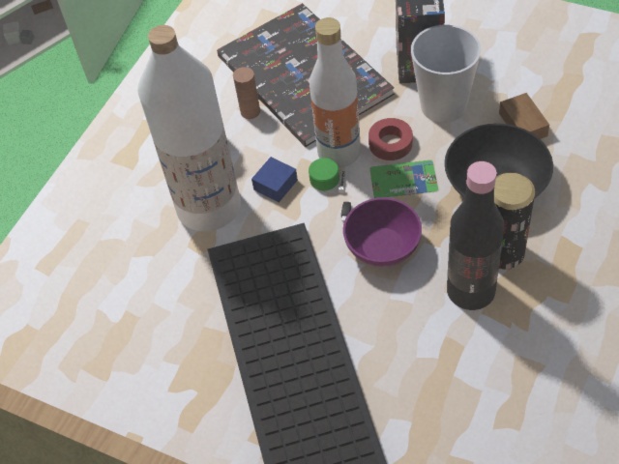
The estimated width of the roll of tape is 0.06 m.
Along the camera's viewing axis, the cylinder located at 247,93 is 1.39 m out.
The width of the bottle located at 189,133 is 0.08 m.
The range from the camera to the roll of tape is 1.35 m.
Between the bottle located at 189,133 and the roll of tape located at 390,148, the distance is 0.31 m.
The camera is separated from the bottle located at 189,133 by 1.17 m.
